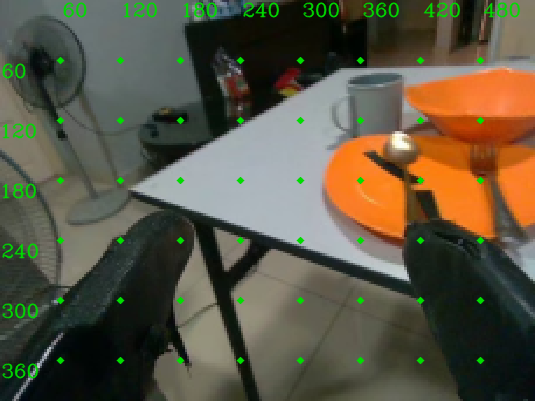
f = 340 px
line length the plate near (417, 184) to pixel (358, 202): 2.9 inches
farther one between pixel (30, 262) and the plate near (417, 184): Pixel (30, 262)
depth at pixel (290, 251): 13.8 inches
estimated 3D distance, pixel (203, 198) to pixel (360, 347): 28.5 inches
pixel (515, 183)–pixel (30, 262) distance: 37.2 inches
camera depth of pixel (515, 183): 13.8 inches
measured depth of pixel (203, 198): 17.9 inches
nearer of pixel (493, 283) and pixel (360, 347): Pixel (493, 283)
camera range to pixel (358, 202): 14.4 inches
